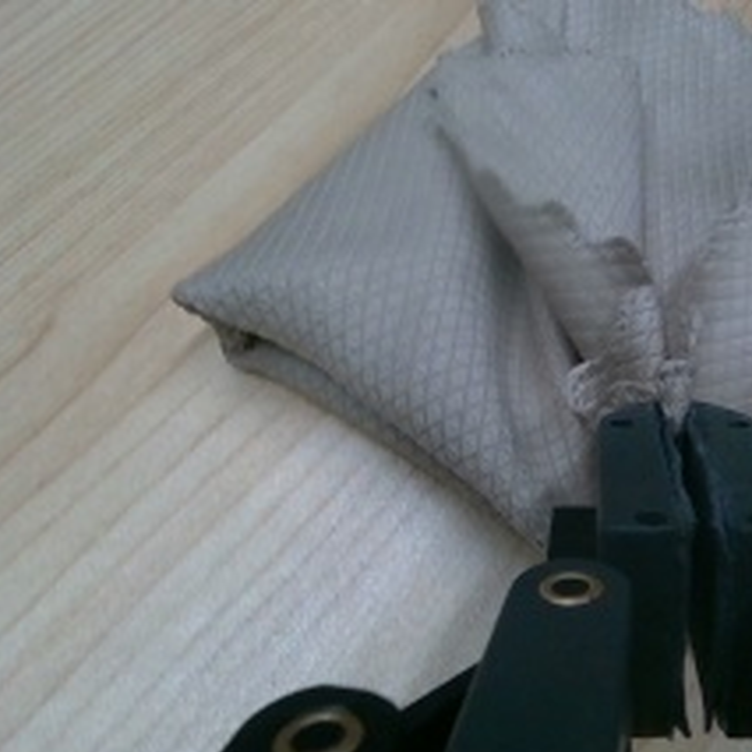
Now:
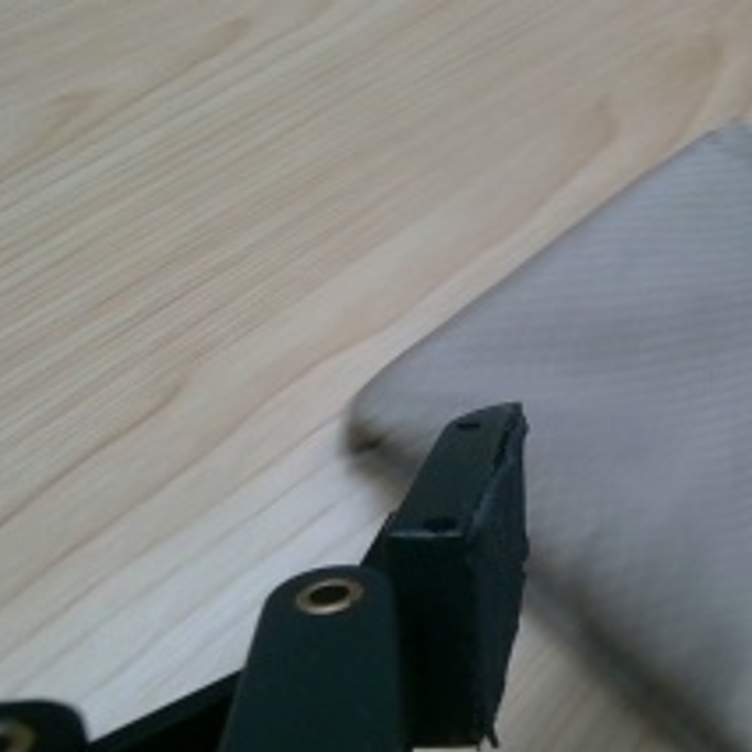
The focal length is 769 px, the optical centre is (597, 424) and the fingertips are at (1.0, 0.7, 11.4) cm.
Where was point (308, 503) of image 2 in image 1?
[204, 414]
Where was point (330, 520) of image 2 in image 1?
[228, 428]
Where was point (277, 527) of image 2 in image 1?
[172, 444]
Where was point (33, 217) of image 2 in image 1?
out of view
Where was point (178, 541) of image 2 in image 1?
[71, 475]
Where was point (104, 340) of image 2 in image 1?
out of view
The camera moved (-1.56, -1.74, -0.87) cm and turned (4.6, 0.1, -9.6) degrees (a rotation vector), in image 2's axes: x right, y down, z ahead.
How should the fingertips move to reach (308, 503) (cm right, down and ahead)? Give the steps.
In image 1: (204, 414)
Lens distortion: small
Corrected for the turn = (204, 414) rotated by (-4.6, -0.1, 9.6) degrees = (205, 410)
Disparity in x = 205 - 308 = -103 px
Pixels from centre = 205 - 597 = -392 px
Depth = (focal length · move right - pixels from centre · move ahead) / disparity = (769 · (-1.56) - (-392) · (-0.87)) / (-103) = (-1199.64 - 341.04) / (-103) = -1540.68 / (-103) = 15.0 cm
Right of the camera = (x - centre x) · depth / focal length = (308 - 597) · 15.0 / 769 = -5.6 cm
Down from the camera = (y - centre y) · depth / focal length = (503 - 424) · 15.0 / 769 = 1.5 cm
From the fingertips = (right, down, depth) - fingertips = (-5.6, 1.5, 15.0) - (1.0, 0.7, 11.4) = (-6.6, 0.8, 3.6) cm
Between the fingers? no
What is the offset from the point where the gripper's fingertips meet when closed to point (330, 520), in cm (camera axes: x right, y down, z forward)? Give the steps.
In image 1: (228, 428)
Lens distortion: small
Corrected for the turn = (228, 428) rotated by (-4.6, -0.1, 9.6) degrees = (226, 428)
Disparity in x = 226 - 330 = -104 px
Pixels from centre = 226 - 597 = -371 px
Depth = (focal length · move right - pixels from centre · move ahead) / disparity = (769 · (-1.56) - (-371) · (-0.87)) / (-104) = (-1199.64 - 322.77) / (-104) = -1522.41 / (-104) = 14.6 cm
Right of the camera = (x - centre x) · depth / focal length = (330 - 597) · 14.6 / 769 = -5.1 cm
Down from the camera = (y - centre y) · depth / focal length = (520 - 424) · 14.6 / 769 = 1.8 cm
From the fingertips = (right, down, depth) - fingertips = (-5.1, 1.8, 14.6) - (1.0, 0.7, 11.4) = (-6.1, 1.1, 3.2) cm
Between the fingers? no
